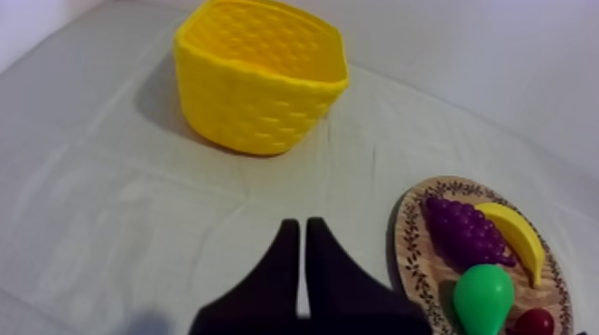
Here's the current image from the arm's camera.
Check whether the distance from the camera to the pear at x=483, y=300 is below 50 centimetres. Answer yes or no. Yes.
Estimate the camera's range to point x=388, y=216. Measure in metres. 0.414 metres.
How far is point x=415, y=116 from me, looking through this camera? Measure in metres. 0.616 metres.
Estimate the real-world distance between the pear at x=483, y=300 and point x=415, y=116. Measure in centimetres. 39.4 centimetres.
